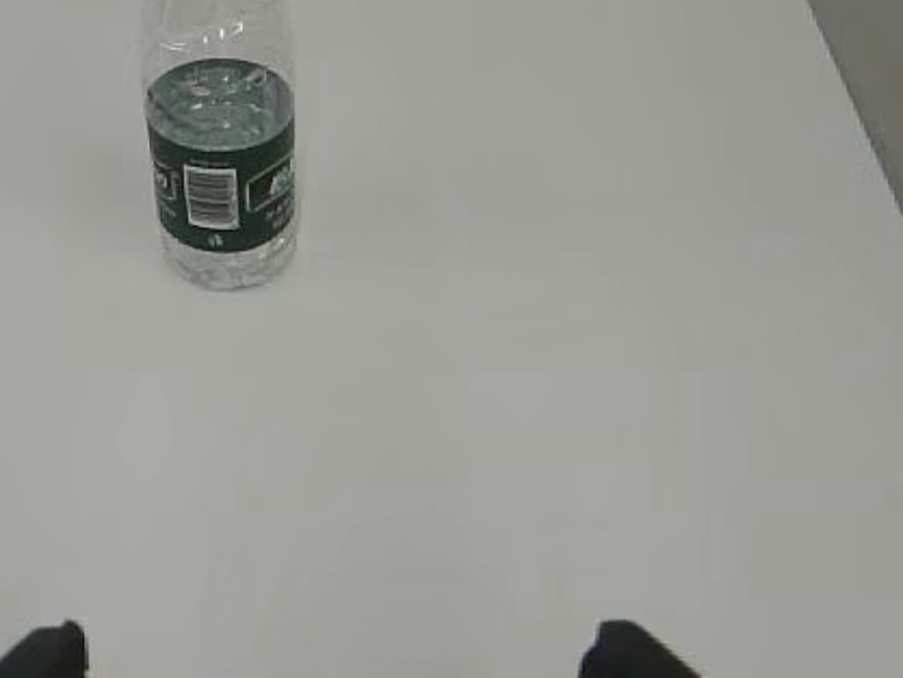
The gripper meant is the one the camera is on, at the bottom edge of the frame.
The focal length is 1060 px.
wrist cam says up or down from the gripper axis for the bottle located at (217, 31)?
up

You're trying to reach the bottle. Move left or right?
left

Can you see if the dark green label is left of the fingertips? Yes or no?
Yes

